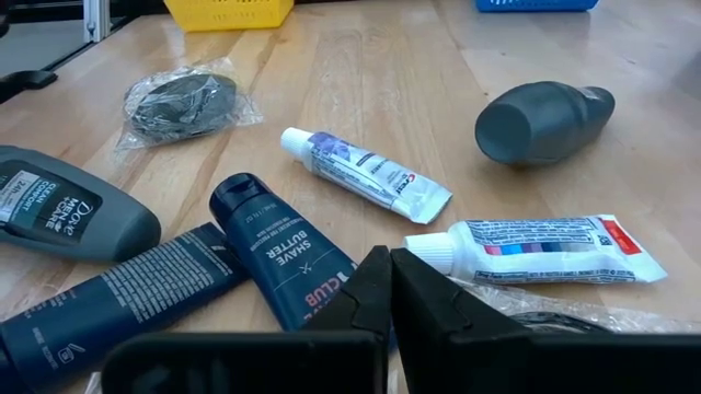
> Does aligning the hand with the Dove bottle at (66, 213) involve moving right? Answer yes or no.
no
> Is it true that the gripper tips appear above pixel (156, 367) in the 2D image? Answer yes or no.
yes
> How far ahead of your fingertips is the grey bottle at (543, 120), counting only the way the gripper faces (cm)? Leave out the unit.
8.2
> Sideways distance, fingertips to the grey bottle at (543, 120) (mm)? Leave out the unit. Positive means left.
-84
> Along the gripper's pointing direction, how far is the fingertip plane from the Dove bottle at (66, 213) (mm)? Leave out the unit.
53
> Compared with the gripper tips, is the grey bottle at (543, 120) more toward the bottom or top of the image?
top
